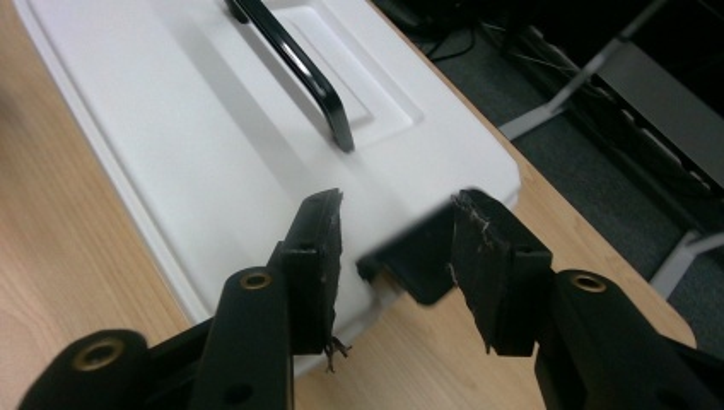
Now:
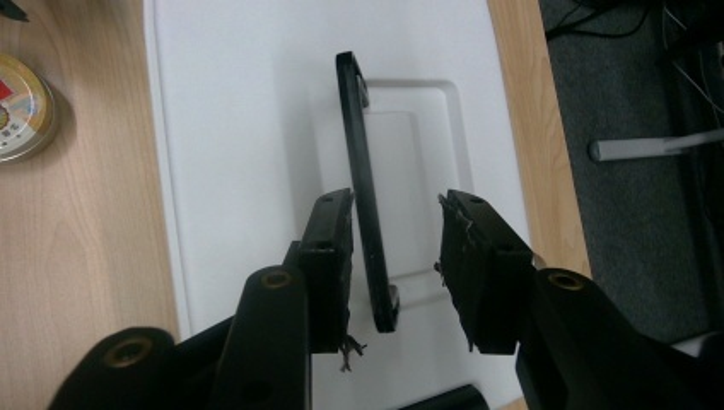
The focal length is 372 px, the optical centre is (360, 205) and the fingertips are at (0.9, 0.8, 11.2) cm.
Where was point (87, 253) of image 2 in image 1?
[35, 331]
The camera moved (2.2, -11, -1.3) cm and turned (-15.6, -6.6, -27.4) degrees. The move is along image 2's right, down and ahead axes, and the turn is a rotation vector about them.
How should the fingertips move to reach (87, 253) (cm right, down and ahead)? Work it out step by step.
In image 1: (35, 331)
Lens distortion: small
Corrected for the turn = (35, 331) rotated by (15.6, 6.6, 27.4) degrees = (106, 85)
Parallax in y = 85 - 253 = -168 px
Pixels from centre = 85 - 205 = -120 px
Depth = (focal length * move down - pixels from centre * move ahead) / parallax = (372 * (-11) - (-120) * (-1.3)) / (-168) = (-4092 - 156) / (-168) = -4248 / (-168) = 25.3 cm
Right of the camera ≈ -18.8 cm
Down from the camera ≈ 3.3 cm
From the fingertips = (right, down, depth) - fingertips = (-18.8, 3.3, 25.3) - (0.9, 0.8, 11.2) = (-19.7, 2.5, 14.1) cm
If I closed now, would that point be between the fingertips? no
